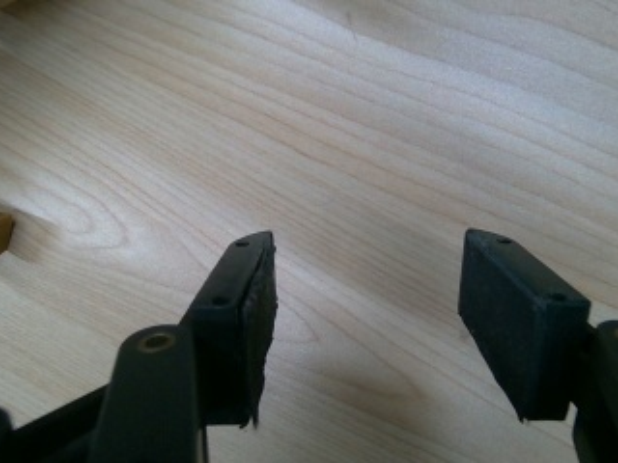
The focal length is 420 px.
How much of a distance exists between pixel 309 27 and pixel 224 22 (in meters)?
0.030

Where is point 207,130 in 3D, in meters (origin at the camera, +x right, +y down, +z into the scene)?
(-0.035, -0.035, 0.148)

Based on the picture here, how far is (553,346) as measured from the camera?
0.067m

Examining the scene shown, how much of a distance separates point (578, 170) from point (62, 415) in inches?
5.84

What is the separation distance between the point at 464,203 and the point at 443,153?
1.8cm

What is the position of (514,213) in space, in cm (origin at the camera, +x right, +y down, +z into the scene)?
(6.8, -0.6, 13.4)

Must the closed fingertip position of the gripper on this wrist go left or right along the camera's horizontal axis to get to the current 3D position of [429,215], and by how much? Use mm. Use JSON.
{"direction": "right", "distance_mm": 25}

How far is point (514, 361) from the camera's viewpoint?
7.4 cm

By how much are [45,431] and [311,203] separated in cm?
9.8

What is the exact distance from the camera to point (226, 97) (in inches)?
5.77

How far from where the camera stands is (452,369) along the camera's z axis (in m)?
0.138

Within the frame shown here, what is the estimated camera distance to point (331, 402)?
0.474 ft

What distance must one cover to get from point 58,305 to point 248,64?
0.110m

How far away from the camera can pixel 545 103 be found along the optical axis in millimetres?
132

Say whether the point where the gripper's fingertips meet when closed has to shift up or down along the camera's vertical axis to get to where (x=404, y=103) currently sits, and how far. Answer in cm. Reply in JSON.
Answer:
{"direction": "up", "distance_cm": 4.9}

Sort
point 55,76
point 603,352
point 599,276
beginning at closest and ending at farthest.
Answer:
point 603,352 < point 599,276 < point 55,76

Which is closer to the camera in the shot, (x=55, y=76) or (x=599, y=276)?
(x=599, y=276)

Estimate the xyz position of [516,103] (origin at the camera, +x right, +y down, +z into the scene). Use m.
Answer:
(0.068, -0.042, 0.133)

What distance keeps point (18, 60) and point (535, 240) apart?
0.630ft

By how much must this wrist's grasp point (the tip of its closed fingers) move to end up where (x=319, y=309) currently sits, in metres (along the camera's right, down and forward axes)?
(-0.012, 0.020, 0.032)

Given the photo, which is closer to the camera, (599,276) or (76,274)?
(599,276)

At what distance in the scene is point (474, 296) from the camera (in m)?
0.091

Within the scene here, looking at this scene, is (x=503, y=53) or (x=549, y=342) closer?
(x=549, y=342)

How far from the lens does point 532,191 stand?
13.3 cm

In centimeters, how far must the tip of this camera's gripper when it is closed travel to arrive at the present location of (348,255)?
3.1

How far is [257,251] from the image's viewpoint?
0.307 feet

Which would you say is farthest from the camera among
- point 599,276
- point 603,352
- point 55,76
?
point 55,76
